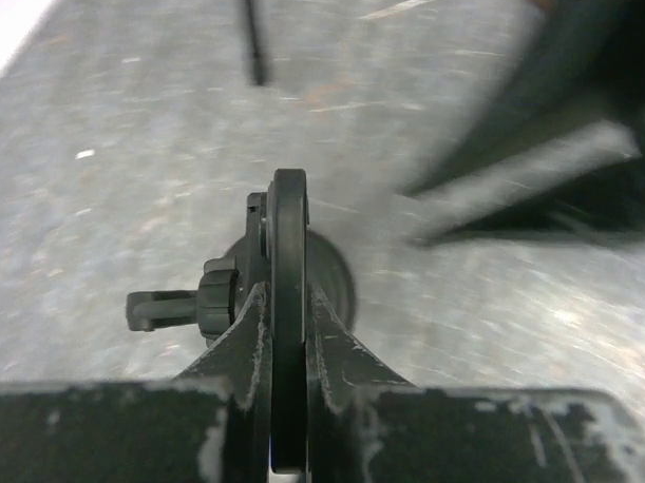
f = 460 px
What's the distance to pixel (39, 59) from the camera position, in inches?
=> ~17.4 in.
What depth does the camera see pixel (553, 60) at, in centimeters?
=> ~11.4 cm.
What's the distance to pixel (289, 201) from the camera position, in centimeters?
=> ~10.3 cm.
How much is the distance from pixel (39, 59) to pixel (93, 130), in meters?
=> ~0.111 m.
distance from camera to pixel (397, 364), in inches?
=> ~12.8 in.
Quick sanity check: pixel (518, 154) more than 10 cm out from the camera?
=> Yes.
